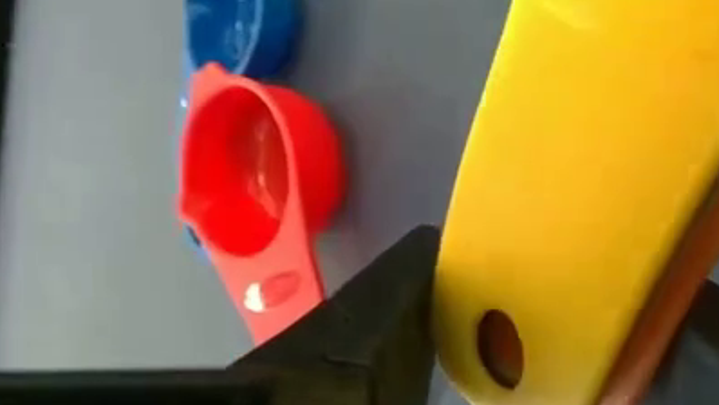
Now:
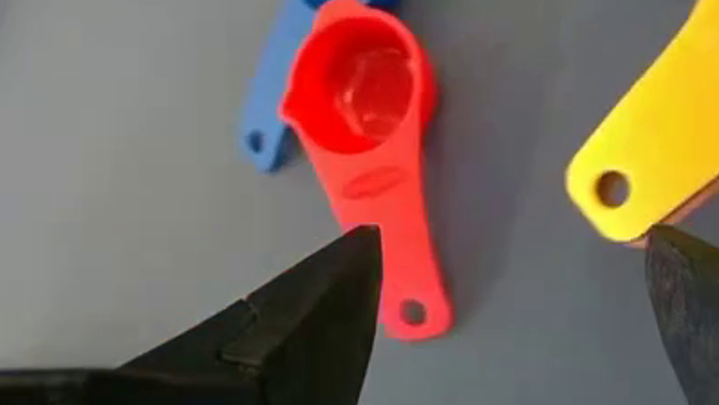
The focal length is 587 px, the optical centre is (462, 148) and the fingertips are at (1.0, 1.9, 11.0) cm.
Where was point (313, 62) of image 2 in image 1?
[203, 148]
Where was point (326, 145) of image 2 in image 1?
[227, 247]
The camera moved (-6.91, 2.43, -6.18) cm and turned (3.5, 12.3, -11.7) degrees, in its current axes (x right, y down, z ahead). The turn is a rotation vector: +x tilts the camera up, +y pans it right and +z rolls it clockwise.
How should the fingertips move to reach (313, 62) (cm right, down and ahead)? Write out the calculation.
In image 1: (203, 148)
Lens distortion: small
Corrected for the turn = (203, 148) rotated by (-3.5, -12.3, 11.7) degrees = (38, 113)
Shift in x = 38 - 313 = -275 px
Pixels from centre = 38 - 462 = -424 px
Depth = (focal length * move right - pixels from centre * move ahead) / shift = (587 * (-6.91) - (-424) * (-6.18)) / (-275) = (-4056.17 - 2620.32) / (-275) = -6676.49 / (-275) = 24.3 cm
Right of the camera = (x - centre x) * depth / focal length = (313 - 462) * 24.3 / 587 = -6.2 cm
Down from the camera = (y - centre y) * depth / focal length = (62 - 148) * 24.3 / 587 = -3.6 cm
From the fingertips = (right, down, depth) - fingertips = (-6.2, -3.6, 24.3) - (1.0, 1.9, 11.0) = (-7.2, -5.5, 13.3) cm
Would closing now pinch that exact spot? no
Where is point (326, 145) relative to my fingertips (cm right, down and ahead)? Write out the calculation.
In image 1: (227, 247)
Lens distortion: small
Corrected for the turn = (227, 247) rotated by (-3.5, -12.3, 11.7) degrees = (39, 228)
Shift in x = 39 - 326 = -287 px
Pixels from centre = 39 - 462 = -423 px
Depth = (focal length * move right - pixels from centre * move ahead) / shift = (587 * (-6.91) - (-423) * (-6.18)) / (-287) = (-4056.17 - 2614.14) / (-287) = -6670.31 / (-287) = 23.2 cm
Right of the camera = (x - centre x) * depth / focal length = (326 - 462) * 23.2 / 587 = -5.4 cm
Down from the camera = (y - centre y) * depth / focal length = (145 - 148) * 23.2 / 587 = -0.1 cm
From the fingertips = (right, down, depth) - fingertips = (-5.4, -0.1, 23.2) - (1.0, 1.9, 11.0) = (-6.4, -2.0, 12.2) cm
Would closing now pinch that exact spot? no
